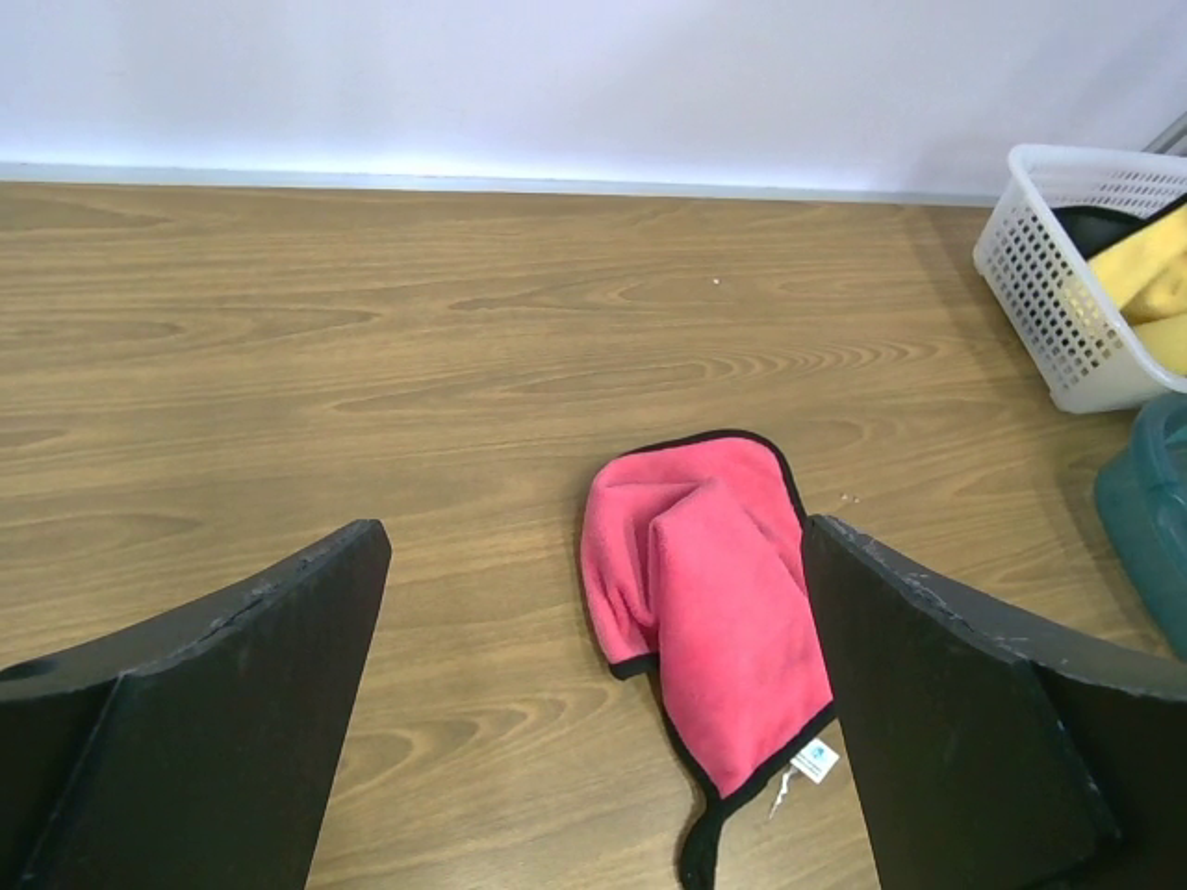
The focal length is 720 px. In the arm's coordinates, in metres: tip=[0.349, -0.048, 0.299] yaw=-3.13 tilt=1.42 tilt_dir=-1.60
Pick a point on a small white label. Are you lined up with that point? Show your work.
Small white label: at (818, 759)
Spot straight below the gripper: (467, 734)
Offset right in the picture ≈ 0.202 m
Offset up in the picture ≈ -0.010 m
Picture right, in the arm's axes = (cos(yaw), sin(yaw)) = (cos(-3.13), sin(-3.13)) = (-1.000, -0.012)
Picture up, in the arm's axes = (-sin(yaw), cos(yaw)) = (0.012, -1.000)
Move = offset right × picture right + offset up × picture up = 0.202 × (-1.000, -0.012) + (-0.010) × (0.012, -1.000) = (-0.202, 0.008) m
Target = tip + move = (0.349, -0.048) + (-0.202, 0.008) = (0.147, -0.040) m
Distance to move = √((-0.202)² + 0.008²) = 0.202 m
Lined up (within 0.02 m)? 0.202 ≥ 0.02, so no
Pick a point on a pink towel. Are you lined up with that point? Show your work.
Pink towel: at (690, 536)
Spot straight below the gripper: (467, 734)
Offset right in the picture ≈ 0.118 m
Offset up in the picture ≈ 0.108 m
Picture right, in the arm's axes = (cos(yaw), sin(yaw)) = (cos(-3.13), sin(-3.13)) = (-1.000, -0.012)
Picture up, in the arm's axes = (-sin(yaw), cos(yaw)) = (0.012, -1.000)
Move = offset right × picture right + offset up × picture up = 0.118 × (-1.000, -0.012) + 0.108 × (0.012, -1.000) = (-0.117, -0.109) m
Target = tip + move = (0.349, -0.048) + (-0.117, -0.109) = (0.232, -0.157) m
Distance to move = √((-0.117)² + (-0.109)²) = 0.160 m
Lined up (within 0.02 m)? 0.160 ≥ 0.02, so no
